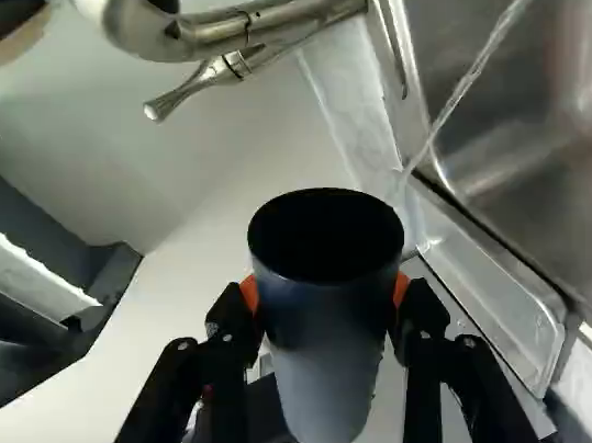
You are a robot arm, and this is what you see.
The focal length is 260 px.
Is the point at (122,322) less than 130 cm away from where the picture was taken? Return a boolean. True
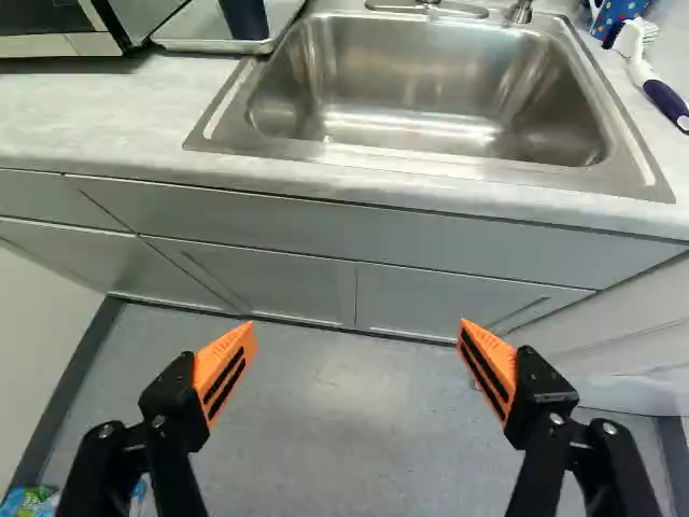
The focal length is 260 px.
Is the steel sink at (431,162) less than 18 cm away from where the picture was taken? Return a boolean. False
